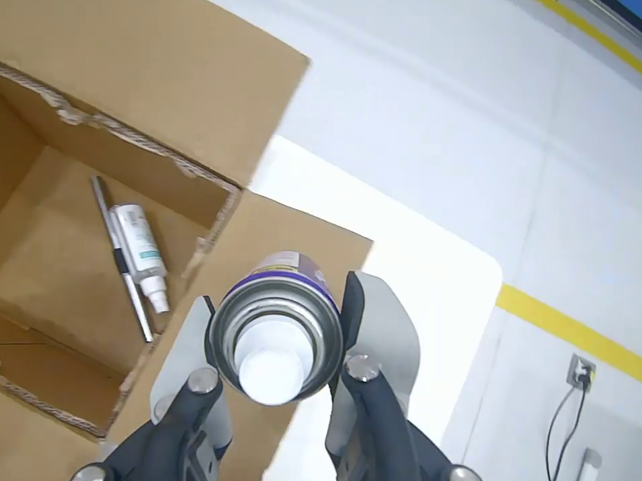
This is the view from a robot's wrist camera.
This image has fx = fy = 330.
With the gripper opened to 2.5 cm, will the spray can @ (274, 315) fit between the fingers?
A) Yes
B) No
B
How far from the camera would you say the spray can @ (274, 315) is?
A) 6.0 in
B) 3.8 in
B
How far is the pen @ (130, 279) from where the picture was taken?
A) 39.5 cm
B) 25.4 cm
A
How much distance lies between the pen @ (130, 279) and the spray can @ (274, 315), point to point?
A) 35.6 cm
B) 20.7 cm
A
